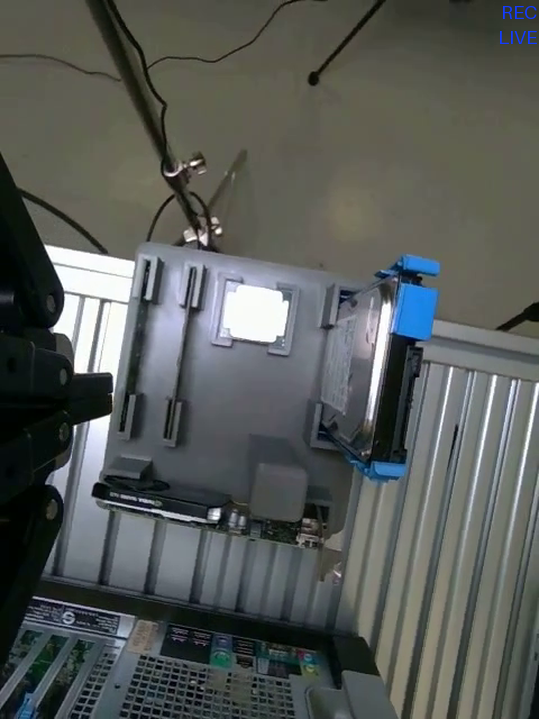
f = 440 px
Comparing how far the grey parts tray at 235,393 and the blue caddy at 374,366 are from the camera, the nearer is the blue caddy.
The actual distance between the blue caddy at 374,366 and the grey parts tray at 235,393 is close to 0.163m.
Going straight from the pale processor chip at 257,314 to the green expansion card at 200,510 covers 0.154m.
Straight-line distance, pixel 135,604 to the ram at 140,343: 0.215m.
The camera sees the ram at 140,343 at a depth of 0.363m.
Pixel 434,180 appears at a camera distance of 1.249m.
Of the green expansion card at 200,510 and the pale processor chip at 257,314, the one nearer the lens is the green expansion card.
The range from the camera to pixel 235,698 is 0.292m.
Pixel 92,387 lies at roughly 0.131m from the camera.
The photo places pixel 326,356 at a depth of 0.353m.
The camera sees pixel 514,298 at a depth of 1.260m.
